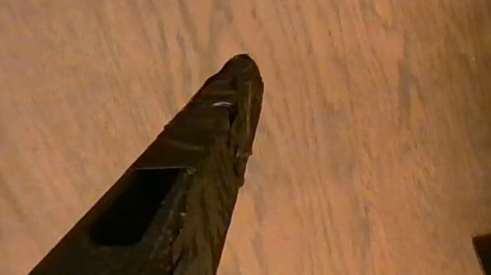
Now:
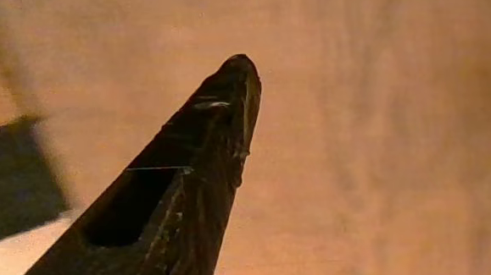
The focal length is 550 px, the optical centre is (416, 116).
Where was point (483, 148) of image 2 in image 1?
[352, 138]
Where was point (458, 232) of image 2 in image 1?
[339, 225]
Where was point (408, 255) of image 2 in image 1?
[290, 252]
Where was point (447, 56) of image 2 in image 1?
[297, 44]
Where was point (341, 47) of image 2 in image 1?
[178, 43]
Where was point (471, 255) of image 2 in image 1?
[357, 246]
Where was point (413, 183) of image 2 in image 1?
[283, 179]
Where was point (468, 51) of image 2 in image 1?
[320, 38]
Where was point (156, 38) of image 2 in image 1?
out of view
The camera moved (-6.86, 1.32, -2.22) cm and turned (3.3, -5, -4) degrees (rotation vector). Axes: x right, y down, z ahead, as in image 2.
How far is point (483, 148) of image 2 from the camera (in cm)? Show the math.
In image 1: (352, 138)
Lens distortion: small
Corrected for the turn = (352, 138) rotated by (-3.3, 5, 4) degrees = (398, 167)
Shift in x = 398 − 483 = -85 px
Pixels from centre = 398 − 416 = -18 px
Depth = (focal length × move right − pixels from centre × move ahead) ÷ shift = (550 × (-6.86) − (-18) × (-2.22)) ÷ (-85) = (-3773 − 39.96) ÷ (-85) = -3812.96 ÷ (-85) = 44.9 cm
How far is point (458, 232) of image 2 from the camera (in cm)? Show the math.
In image 1: (339, 225)
Lens distortion: small
Corrected for the turn = (339, 225) rotated by (-3.3, 5, 4) degrees = (378, 253)
Shift in x = 378 − 458 = -80 px
Pixels from centre = 378 − 416 = -38 px
Depth = (focal length × move right − pixels from centre × move ahead) ÷ shift = (550 × (-6.86) − (-38) × (-2.22)) ÷ (-80) = (-3773 − 84.36) ÷ (-80) = -3857.36 ÷ (-80) = 48.2 cm
